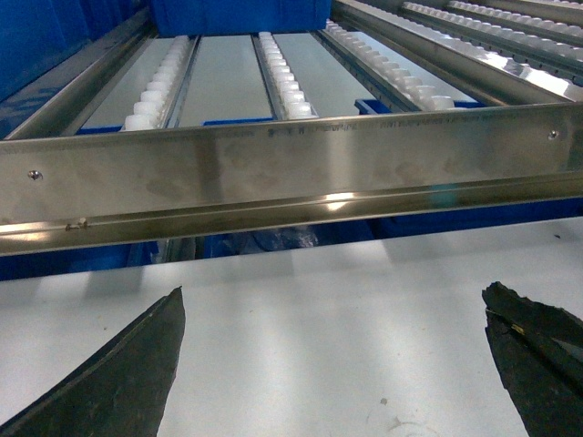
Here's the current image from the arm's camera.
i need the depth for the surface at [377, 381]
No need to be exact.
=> approximately 31 centimeters
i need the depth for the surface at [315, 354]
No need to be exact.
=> approximately 33 centimeters
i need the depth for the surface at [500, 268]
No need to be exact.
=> approximately 40 centimeters
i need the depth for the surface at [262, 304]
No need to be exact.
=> approximately 36 centimeters
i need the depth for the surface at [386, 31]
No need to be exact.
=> approximately 68 centimeters
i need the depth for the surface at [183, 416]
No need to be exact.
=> approximately 29 centimeters
